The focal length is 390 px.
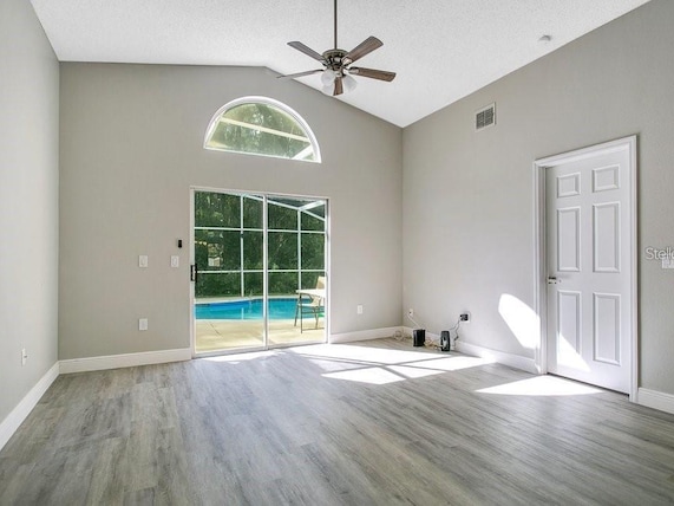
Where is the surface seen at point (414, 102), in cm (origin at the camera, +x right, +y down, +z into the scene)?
(108, -208, 546)

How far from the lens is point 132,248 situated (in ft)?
15.1

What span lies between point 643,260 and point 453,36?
2.72 metres

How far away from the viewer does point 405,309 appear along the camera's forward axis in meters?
6.29

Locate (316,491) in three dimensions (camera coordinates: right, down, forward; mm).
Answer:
(-107, 1275, 2115)

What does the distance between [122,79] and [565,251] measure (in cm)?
527

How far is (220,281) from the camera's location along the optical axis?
5.10m

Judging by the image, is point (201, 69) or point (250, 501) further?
point (201, 69)

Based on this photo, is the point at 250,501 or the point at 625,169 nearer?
the point at 250,501

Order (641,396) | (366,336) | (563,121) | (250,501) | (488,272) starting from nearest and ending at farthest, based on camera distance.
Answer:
(250,501), (641,396), (563,121), (488,272), (366,336)

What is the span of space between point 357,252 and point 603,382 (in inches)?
134

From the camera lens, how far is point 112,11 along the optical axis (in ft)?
11.9

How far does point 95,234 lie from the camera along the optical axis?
4.45 meters

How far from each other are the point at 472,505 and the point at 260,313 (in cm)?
385

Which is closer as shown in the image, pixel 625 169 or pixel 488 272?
pixel 625 169

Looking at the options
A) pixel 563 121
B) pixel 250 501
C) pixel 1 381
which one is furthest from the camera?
pixel 563 121

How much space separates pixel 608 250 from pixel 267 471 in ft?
11.5

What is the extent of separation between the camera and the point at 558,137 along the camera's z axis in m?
4.00

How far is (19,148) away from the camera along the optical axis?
3.09 metres

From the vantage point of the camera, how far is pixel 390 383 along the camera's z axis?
393cm

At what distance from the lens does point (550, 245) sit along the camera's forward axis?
423cm

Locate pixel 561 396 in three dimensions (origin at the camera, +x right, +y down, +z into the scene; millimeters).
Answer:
(2030, 1299, 3569)

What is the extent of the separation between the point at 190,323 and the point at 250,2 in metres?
3.56
